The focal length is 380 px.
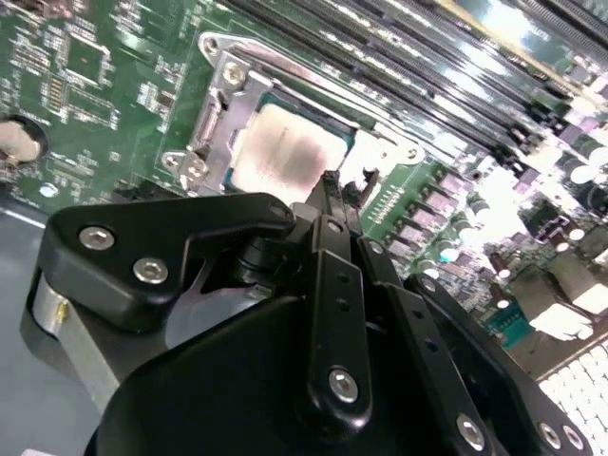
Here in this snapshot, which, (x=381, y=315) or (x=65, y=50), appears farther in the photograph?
(x=65, y=50)

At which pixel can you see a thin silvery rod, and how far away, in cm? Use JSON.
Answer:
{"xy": [325, 87], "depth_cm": 15.0}

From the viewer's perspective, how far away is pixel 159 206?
0.290 feet

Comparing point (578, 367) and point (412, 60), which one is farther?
point (578, 367)

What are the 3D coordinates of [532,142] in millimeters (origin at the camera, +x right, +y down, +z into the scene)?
(89, -33, 145)

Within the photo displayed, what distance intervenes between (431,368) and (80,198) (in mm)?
187

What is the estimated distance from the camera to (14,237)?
0.597 ft

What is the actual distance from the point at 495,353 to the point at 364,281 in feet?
0.126

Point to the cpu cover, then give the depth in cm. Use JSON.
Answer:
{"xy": [219, 105], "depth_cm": 15.4}

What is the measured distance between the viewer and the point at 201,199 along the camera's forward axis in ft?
0.323

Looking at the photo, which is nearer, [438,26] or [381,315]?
[381,315]

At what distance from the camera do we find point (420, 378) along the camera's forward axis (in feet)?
0.238

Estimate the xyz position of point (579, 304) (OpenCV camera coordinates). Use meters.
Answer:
(0.128, 0.036, 0.172)

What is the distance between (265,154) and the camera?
16.2 cm

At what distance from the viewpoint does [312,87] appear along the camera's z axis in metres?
0.150

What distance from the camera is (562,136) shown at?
0.456 ft

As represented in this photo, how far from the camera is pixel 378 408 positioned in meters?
0.070

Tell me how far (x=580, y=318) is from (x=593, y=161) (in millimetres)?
73

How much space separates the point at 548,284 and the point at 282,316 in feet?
0.530
